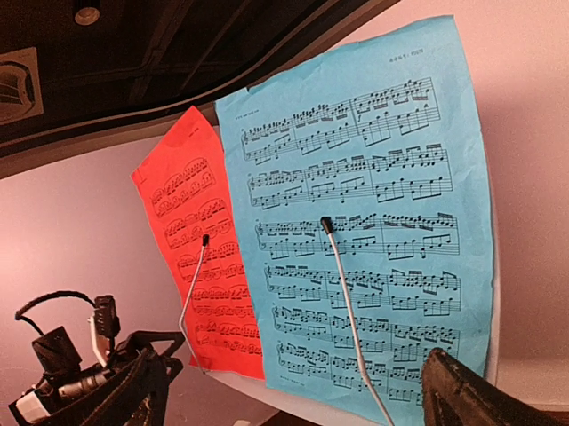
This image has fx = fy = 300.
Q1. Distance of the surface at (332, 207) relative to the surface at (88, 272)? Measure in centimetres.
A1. 70.7 cm.

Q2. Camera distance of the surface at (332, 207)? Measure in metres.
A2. 0.217 m.

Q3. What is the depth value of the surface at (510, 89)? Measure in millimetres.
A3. 378 mm.

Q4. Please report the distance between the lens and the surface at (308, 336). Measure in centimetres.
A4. 25.0 cm.

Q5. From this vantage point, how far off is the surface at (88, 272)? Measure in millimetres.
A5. 641 mm.

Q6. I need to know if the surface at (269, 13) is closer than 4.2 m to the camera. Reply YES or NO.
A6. YES.

